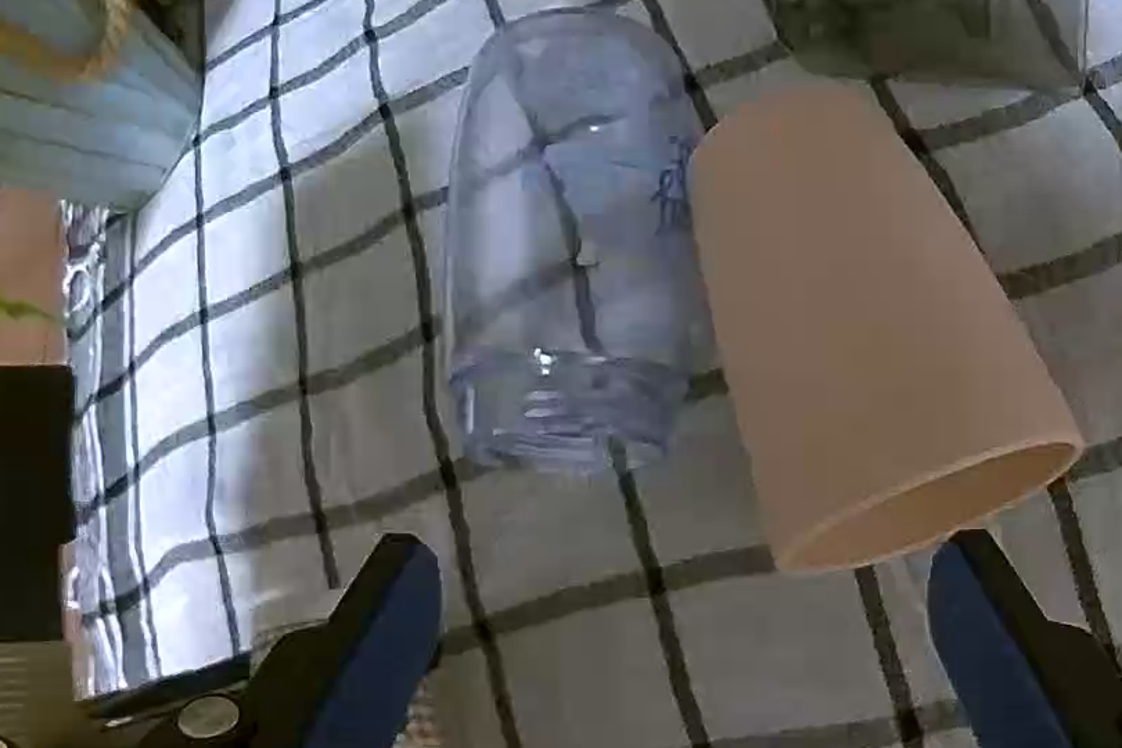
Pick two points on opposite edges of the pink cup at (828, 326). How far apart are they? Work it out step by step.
True size ≈ 6.5 cm
Edges: (721, 369), (986, 263)
Size in the image = √((986 − 721)² + (369 − 263)²) = 285 px
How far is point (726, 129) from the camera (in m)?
0.211
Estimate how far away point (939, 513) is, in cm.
21.1
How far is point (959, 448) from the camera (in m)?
0.154
